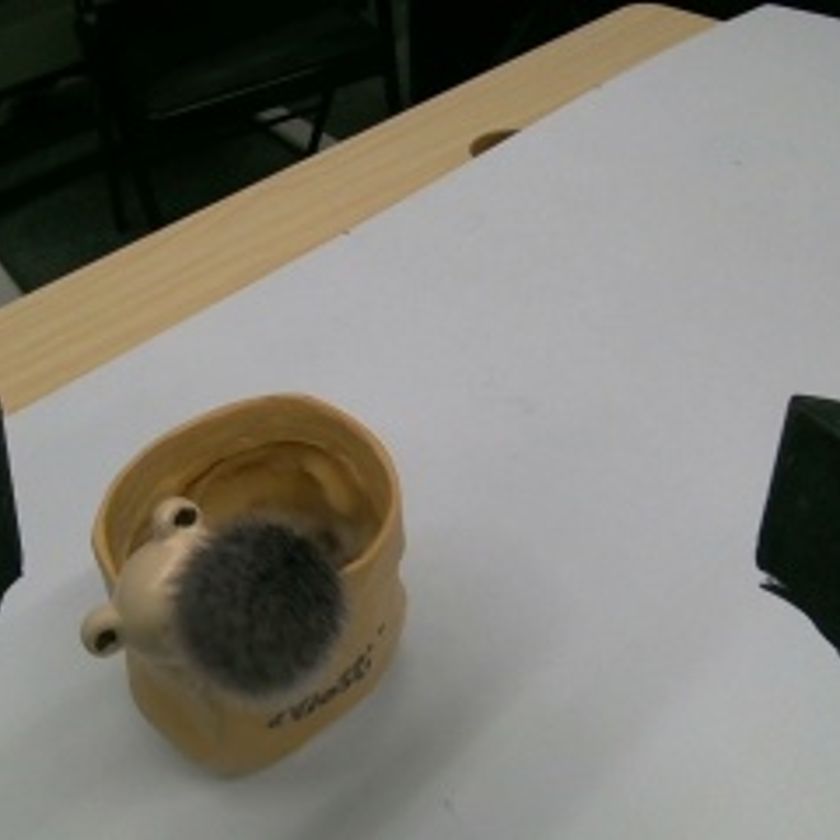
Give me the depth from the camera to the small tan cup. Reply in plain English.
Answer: Along the camera's viewing axis, the small tan cup is 22.5 centimetres out.
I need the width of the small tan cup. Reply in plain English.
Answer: From the image, the width of the small tan cup is estimated at 9.4 centimetres.
